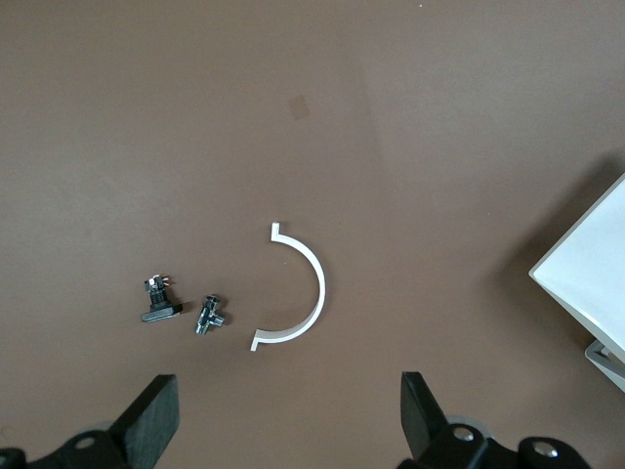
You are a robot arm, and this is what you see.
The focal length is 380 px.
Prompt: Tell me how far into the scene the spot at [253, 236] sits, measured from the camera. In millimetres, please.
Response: 563

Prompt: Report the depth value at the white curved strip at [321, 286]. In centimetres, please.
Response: 56.2

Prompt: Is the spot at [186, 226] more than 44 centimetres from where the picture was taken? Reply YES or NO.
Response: YES

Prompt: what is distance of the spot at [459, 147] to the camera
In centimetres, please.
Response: 54.2

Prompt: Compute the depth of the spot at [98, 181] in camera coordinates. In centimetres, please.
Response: 55.5

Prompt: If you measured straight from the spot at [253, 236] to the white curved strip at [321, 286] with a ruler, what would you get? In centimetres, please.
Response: 12.5

